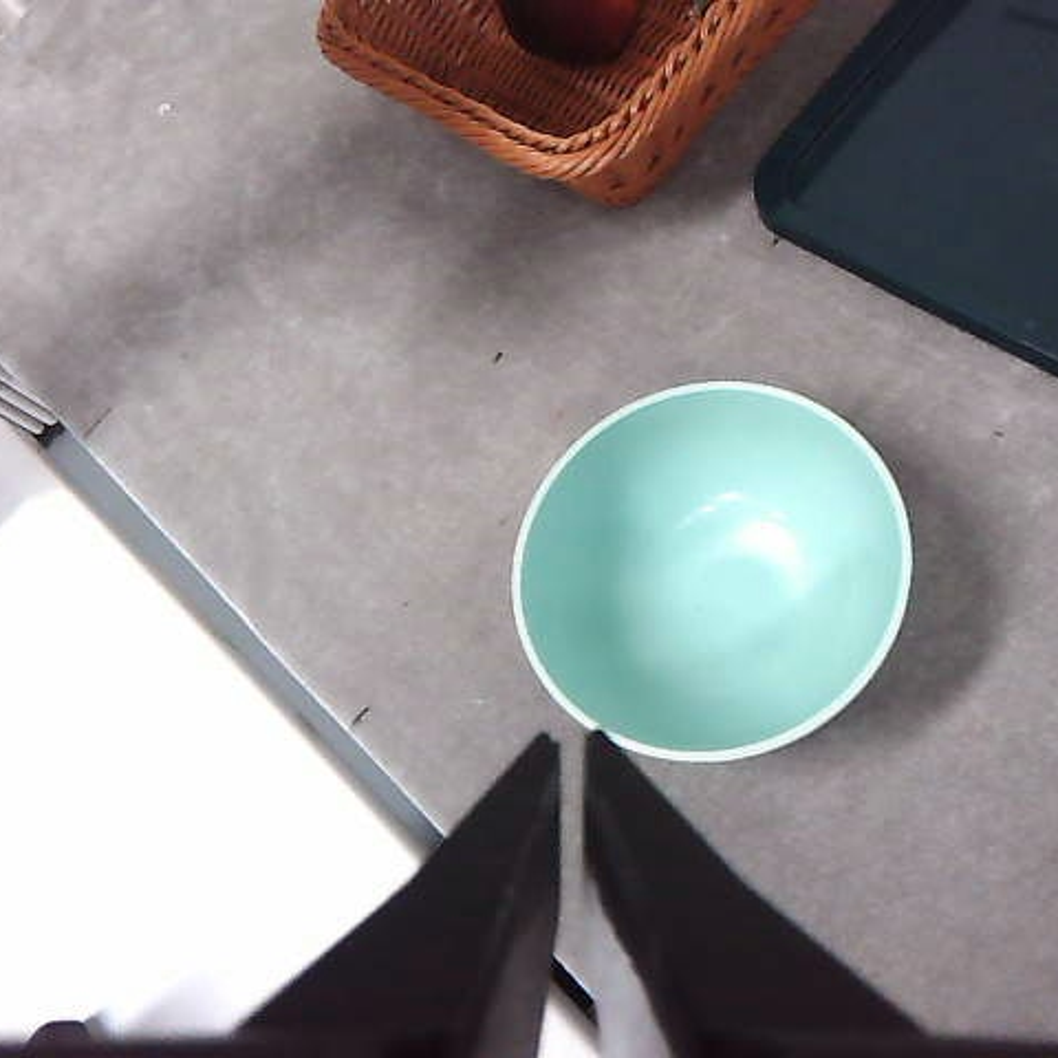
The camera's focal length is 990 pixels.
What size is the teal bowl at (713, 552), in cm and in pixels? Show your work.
Real size ≈ 12.5 cm
Edge pixels: (514, 570), (909, 570)
Apparent size = 909 - 514 = 395 px
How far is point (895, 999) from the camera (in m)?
0.284
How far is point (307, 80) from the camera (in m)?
0.537
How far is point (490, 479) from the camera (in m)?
0.400
